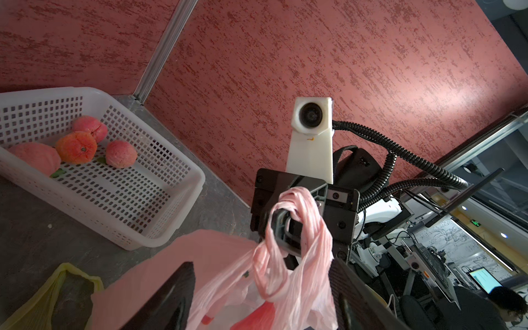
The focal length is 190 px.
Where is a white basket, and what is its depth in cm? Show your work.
Pixel: (134, 203)
Edges: (60, 209), (122, 105)
Size in the image = √((122 - 60)² + (209 - 105)²) = 121 px
Physical size ≈ 26.2 cm
Distance = focal length × physical size / size in the image = 190 × 26.2 / 121 = 41.1 cm
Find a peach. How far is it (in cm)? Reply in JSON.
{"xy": [76, 147], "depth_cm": 38.4}
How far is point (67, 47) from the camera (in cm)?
44.2
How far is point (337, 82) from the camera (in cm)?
65.2
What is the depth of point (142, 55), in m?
0.652
